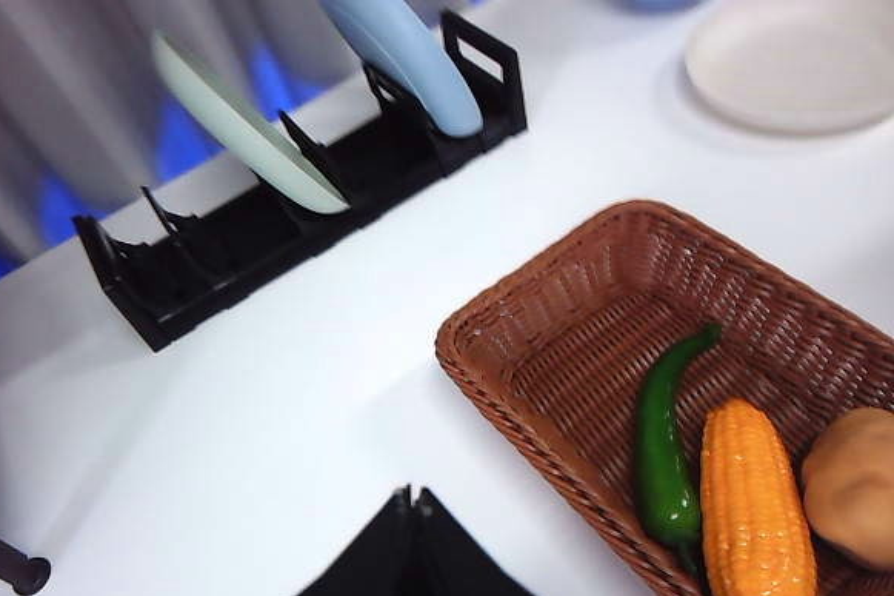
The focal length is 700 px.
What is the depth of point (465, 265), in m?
0.593
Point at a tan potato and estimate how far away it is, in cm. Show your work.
Pixel: (851, 487)
Endpoints: (847, 413), (847, 555)
Apparent size = 555 − 413 = 142 px
Real size ≈ 7.4 cm
Distance from the camera = focal length × real size / apparent size = 700 × 7.4 / 142 = 36.5 cm
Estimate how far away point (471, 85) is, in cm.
68.4
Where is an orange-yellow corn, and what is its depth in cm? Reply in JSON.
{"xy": [751, 515], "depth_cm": 35.1}
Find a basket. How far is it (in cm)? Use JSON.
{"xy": [679, 324], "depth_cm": 48.9}
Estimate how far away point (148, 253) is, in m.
0.663
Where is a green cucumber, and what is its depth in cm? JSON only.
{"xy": [663, 445], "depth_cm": 40.6}
